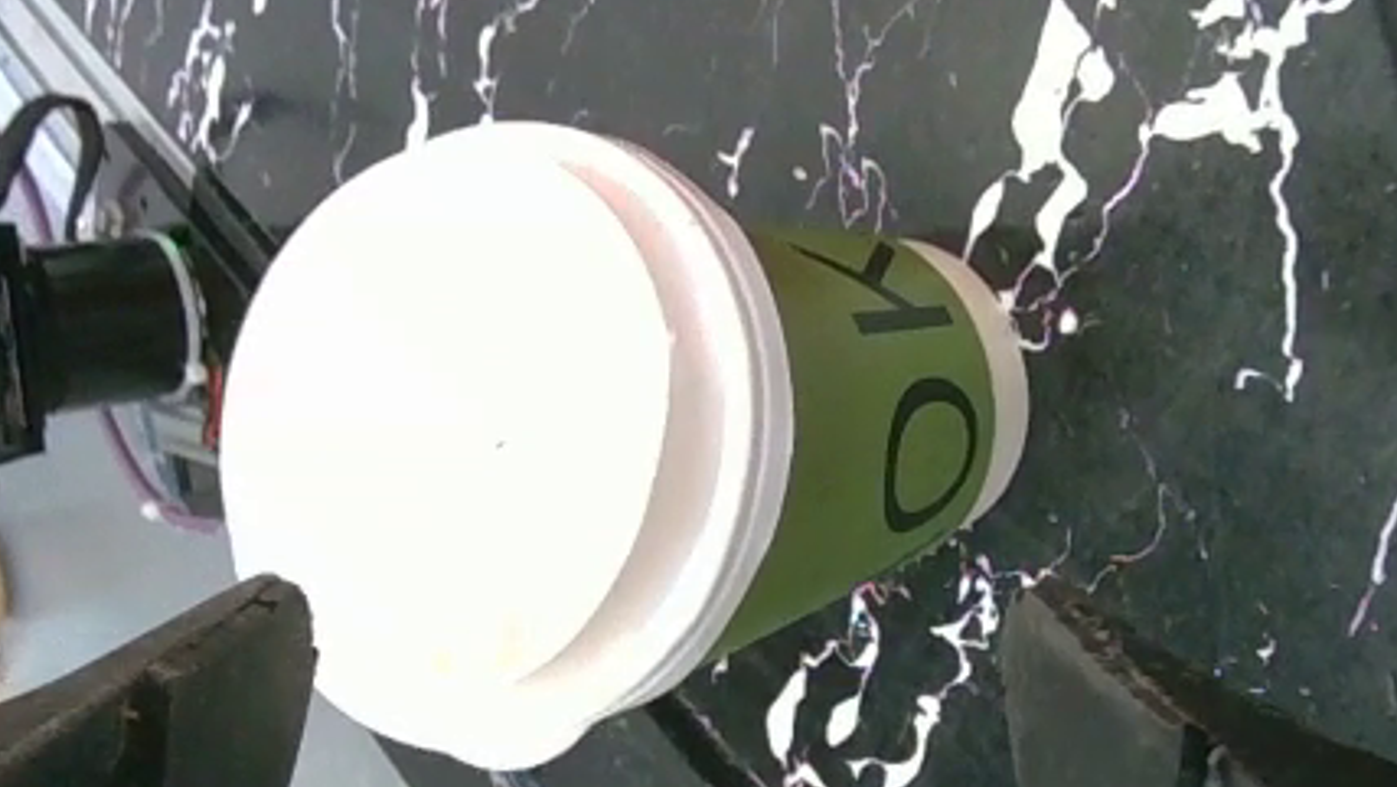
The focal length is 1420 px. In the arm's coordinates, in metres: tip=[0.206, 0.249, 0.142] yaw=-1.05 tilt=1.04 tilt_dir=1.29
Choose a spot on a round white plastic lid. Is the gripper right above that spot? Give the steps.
Round white plastic lid: at (445, 422)
Spot straight below the gripper: (1262, 439)
Error right in the picture ≈ -0.055 m
Error up in the picture ≈ 0.011 m
Picture right, in the arm's axes = (cos(yaw), sin(yaw)) = (cos(-1.05), sin(-1.05)) = (0.498, -0.867)
Picture up, in the arm's axes = (-sin(yaw), cos(yaw)) = (0.867, 0.498)
Move = error right × picture right + error up × picture up = -0.055 × (0.498, -0.867) + 0.011 × (0.867, 0.498) = (-0.018, 0.053) m
Target = tip + move = (0.206, 0.249) + (-0.018, 0.053) = (0.188, 0.302) m
Distance to move = √((-0.018)² + 0.053²) = 0.056 m
Lined up (within 0.02 m)? 0.056 ≥ 0.02, so no
